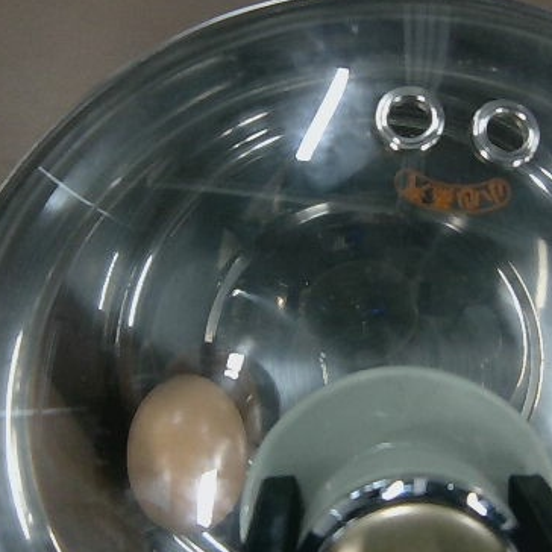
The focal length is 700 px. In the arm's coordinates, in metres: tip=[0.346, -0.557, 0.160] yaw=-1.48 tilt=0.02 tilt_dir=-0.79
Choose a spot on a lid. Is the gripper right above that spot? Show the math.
Lid: pixel (294, 261)
Where the gripper would land: (403, 519)
Offset right in the image ≈ -0.033 m
Offset up in the image ≈ 0.050 m
Image right, in the arm's axes = (cos(yaw), sin(yaw)) = (cos(-1.48), sin(-1.48)) = (0.091, -0.996)
Image up, in the arm's axes = (-sin(yaw), cos(yaw)) = (0.996, 0.091)
Move = offset right × image right + offset up × image up = -0.033 × (0.091, -0.996) + 0.050 × (0.996, 0.091) = (0.047, 0.037) m
Goal = tip + move = (0.346, -0.557) + (0.047, 0.037) = (0.393, -0.520) m
Distance to move = √(0.047² + 0.037²) = 0.060 m
Lined up (within 0.02 m)? 0.060 ≥ 0.02, so no
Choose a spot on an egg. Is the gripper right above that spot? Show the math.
Egg: pixel (187, 435)
Where the gripper would land: (403, 519)
Offset right in the image ≈ -0.067 m
Offset up in the image ≈ -0.005 m (measured parallel to the ground, though from here the point appears above the landing spot)
Image right, in the arm's axes = (cos(yaw), sin(yaw)) = (cos(-1.48), sin(-1.48)) = (0.091, -0.996)
Image up, in the arm's axes = (-sin(yaw), cos(yaw)) = (0.996, 0.091)
Move = offset right × image right + offset up × image up = -0.067 × (0.091, -0.996) + (-0.005) × (0.996, 0.091) = (-0.011, 0.066) m
Goal = tip + move = (0.346, -0.557) + (-0.011, 0.066) = (0.335, -0.491) m
Distance to move = √((-0.011)² + 0.066²) = 0.067 m
Lined up (within 0.02 m)? 0.067 ≥ 0.02, so no
